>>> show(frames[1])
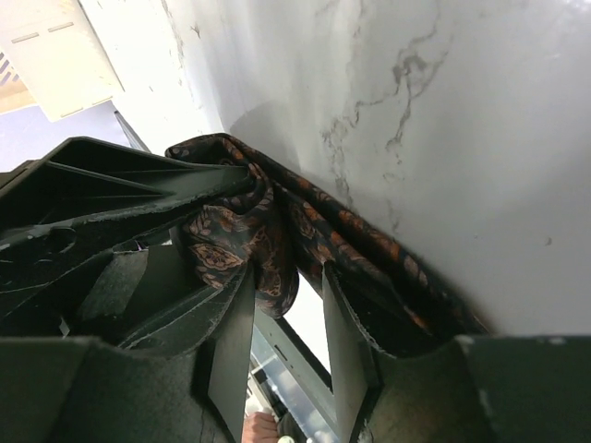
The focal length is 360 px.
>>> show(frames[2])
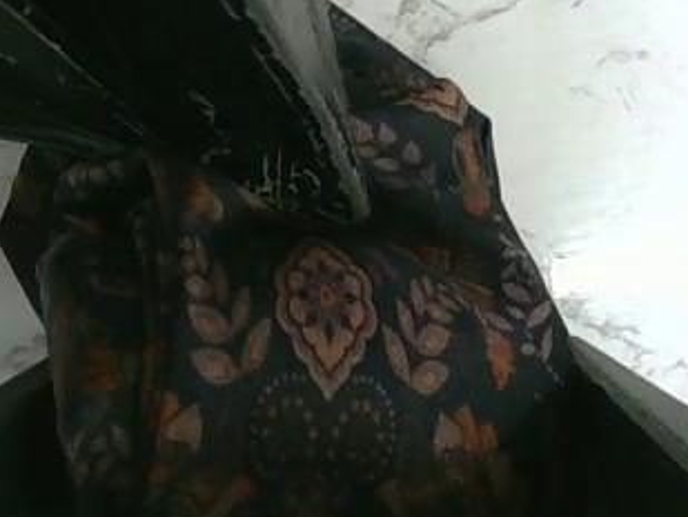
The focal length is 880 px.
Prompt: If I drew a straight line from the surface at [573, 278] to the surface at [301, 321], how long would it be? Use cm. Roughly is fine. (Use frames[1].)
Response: ~22 cm.

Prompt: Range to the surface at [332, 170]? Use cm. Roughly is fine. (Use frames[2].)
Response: ~12 cm.

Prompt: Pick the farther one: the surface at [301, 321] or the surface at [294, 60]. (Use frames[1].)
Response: The surface at [301, 321].

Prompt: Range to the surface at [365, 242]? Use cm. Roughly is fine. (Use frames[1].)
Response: ~12 cm.

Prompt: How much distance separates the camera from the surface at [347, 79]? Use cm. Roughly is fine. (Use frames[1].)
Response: ~9 cm.

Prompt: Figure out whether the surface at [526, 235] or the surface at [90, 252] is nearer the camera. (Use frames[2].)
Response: The surface at [90, 252].

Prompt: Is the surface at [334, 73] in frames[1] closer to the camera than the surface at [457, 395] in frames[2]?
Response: Yes.

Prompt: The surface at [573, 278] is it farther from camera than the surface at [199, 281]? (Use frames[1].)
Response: No.

